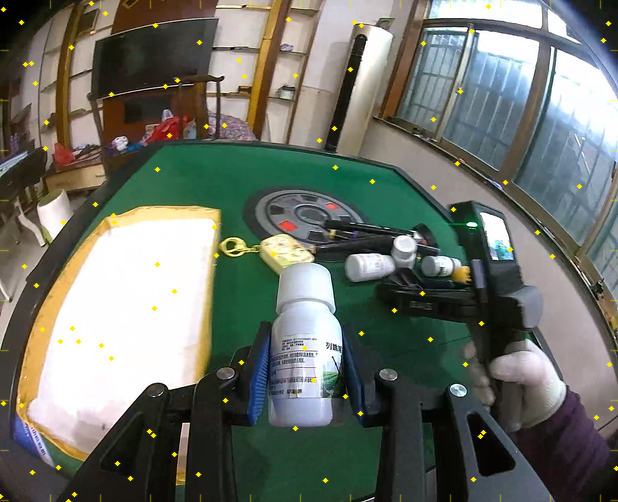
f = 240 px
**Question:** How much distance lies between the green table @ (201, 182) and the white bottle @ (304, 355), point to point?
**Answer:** Approx. 0.455 metres.

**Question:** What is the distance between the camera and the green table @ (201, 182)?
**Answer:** Approx. 0.433 metres.

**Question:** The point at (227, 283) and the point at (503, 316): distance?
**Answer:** Approx. 0.276 metres.

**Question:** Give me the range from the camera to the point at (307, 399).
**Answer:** Approx. 0.078 metres.

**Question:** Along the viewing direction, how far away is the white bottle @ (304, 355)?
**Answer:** Approx. 0.087 metres.

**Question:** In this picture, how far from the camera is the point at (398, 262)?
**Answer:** Approx. 0.309 metres.

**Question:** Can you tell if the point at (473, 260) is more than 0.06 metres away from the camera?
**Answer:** Yes.

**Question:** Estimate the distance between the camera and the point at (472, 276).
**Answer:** Approx. 0.158 metres.

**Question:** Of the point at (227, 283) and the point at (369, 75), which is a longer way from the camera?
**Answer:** The point at (369, 75).

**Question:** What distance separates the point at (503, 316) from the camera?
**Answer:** Approx. 0.128 metres.

